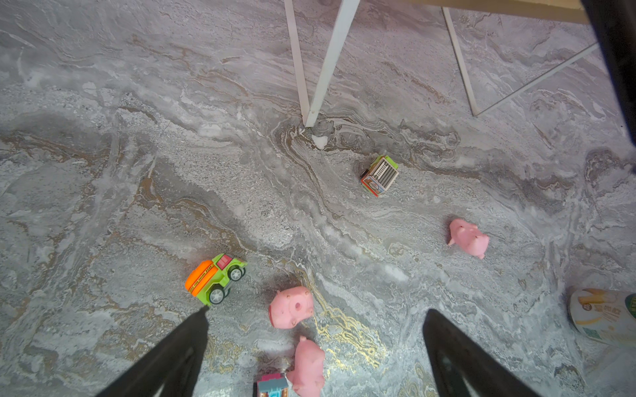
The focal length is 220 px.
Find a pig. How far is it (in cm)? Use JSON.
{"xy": [471, 240], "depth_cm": 26.8}
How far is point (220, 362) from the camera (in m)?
0.212
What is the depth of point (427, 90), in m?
0.348
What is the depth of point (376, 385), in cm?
24.1
